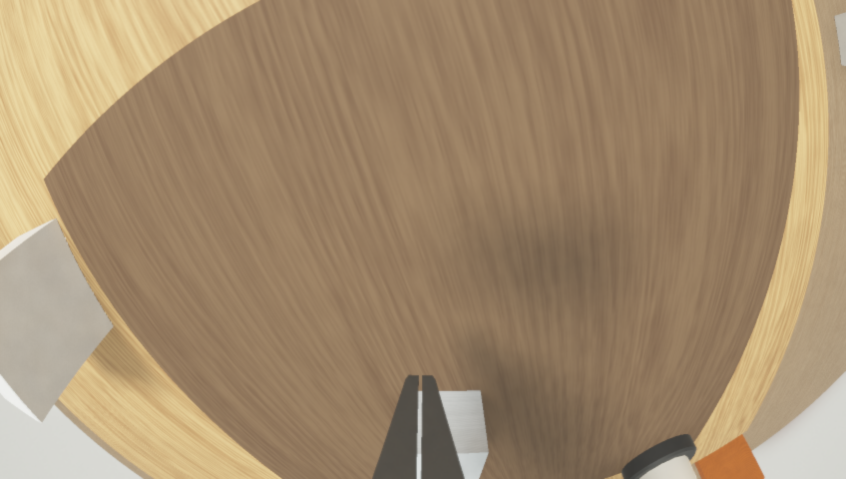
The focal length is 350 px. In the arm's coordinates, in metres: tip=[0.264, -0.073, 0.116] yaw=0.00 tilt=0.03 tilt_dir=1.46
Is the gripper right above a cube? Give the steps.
Cube: at (462, 430)
Spot straight below the gripper: (422, 271)
Error right in the picture ≈ 0.023 m
Error up in the picture ≈ -0.085 m
Picture right, in the arm's axes = (cos(yaw), sin(yaw)) = (cos(0.00), sin(0.00)) = (1.000, 0.000)
Picture up, in the arm's axes = (-sin(yaw), cos(yaw)) = (0.000, 1.000)
Move = error right * picture right + error up * picture up = 0.023 * (1.000, 0.000) + (-0.085) * (0.000, 1.000) = (0.023, -0.085) m
Target = tip + move = (0.264, -0.073) + (0.023, -0.085) = (0.287, -0.158) m
Distance to move = sqrt(0.023^2 + (-0.085)^2) = 0.088 m
Lined up (within 0.02 m)? 0.088 >= 0.02, so no
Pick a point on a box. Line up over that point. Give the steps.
Box: at (57, 318)
Spot straight below the gripper: (422, 271)
Error right in the picture ≈ -0.232 m
Error up in the picture ≈ -0.025 m
Picture right, in the arm's axes = (cos(yaw), sin(yaw)) = (cos(0.00), sin(0.00)) = (1.000, 0.000)
Picture up, in the arm's axes = (-sin(yaw), cos(yaw)) = (0.000, 1.000)
Move = error right * picture right + error up * picture up = -0.232 * (1.000, 0.000) + (-0.025) * (0.000, 1.000) = (-0.232, -0.025) m
Target = tip + move = (0.264, -0.073) + (-0.232, -0.025) = (0.032, -0.098) m
Distance to move = sqrt((-0.232)^2 + (-0.025)^2) = 0.233 m
Lined up before the move (within 0.02 m)? 0.233 >= 0.02, so no
